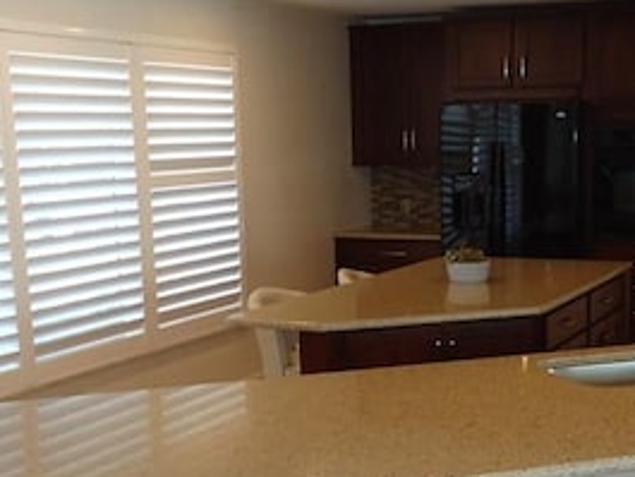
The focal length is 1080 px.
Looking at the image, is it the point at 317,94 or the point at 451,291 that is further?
the point at 317,94

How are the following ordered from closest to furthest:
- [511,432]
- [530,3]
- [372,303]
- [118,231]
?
[511,432] < [372,303] < [118,231] < [530,3]

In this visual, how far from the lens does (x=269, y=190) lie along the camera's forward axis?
6430mm

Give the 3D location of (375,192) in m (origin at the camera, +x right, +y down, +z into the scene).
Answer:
(0.40, -0.30, 7.39)

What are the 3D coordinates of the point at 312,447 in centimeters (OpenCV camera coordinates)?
(-1, 44, 225)

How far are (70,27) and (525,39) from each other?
271cm

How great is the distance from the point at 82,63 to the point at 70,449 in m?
3.02

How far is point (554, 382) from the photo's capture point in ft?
9.02

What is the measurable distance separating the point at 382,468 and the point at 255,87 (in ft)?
14.5

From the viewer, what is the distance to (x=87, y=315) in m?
5.04

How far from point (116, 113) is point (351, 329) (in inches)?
76.0

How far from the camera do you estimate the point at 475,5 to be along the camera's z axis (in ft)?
20.8

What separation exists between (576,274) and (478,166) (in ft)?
4.14

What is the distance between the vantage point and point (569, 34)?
6282 mm

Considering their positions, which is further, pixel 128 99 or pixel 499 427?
pixel 128 99

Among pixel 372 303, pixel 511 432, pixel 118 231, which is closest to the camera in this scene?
pixel 511 432

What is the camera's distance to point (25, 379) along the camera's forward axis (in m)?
4.65

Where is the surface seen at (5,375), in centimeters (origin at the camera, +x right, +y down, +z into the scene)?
(-128, 57, 457)

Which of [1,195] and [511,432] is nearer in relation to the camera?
[511,432]

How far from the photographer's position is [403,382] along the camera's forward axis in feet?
9.25

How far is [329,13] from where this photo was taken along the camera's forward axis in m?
6.85

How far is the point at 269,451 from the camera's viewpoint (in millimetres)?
2233

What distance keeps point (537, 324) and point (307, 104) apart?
9.79 feet
